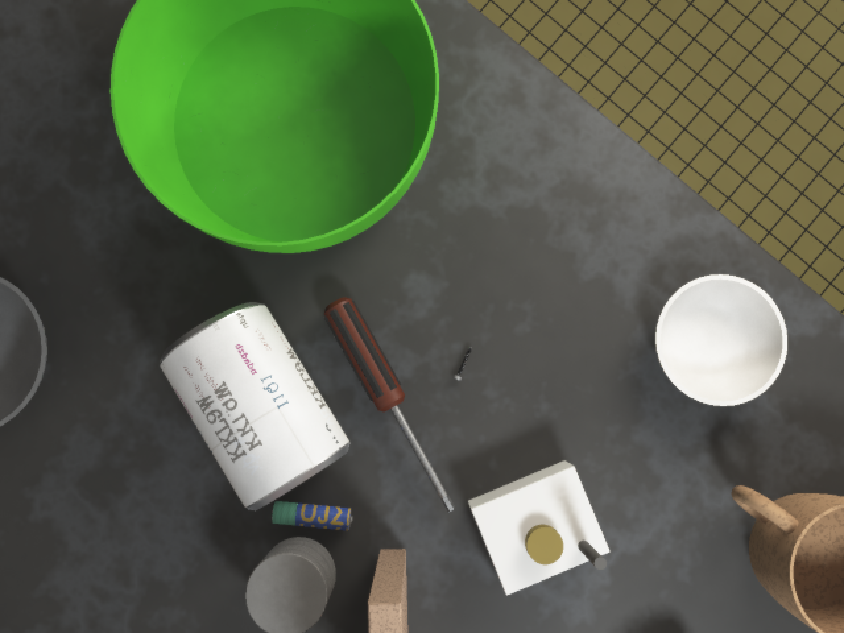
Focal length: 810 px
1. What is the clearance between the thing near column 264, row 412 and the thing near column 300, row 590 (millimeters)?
28 millimetres.
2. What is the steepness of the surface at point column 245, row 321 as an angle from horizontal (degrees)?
44°.
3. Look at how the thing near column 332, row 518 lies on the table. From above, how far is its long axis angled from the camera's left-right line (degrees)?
6°.
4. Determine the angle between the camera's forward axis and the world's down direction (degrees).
4°.
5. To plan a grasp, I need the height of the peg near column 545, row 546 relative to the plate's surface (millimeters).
10 millimetres.
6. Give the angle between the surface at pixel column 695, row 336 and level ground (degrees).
0°.
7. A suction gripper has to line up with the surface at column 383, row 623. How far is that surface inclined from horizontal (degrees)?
0°.
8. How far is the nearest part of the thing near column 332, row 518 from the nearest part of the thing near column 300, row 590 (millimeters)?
8 millimetres.
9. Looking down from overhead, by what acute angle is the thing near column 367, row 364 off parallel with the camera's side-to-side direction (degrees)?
60°.
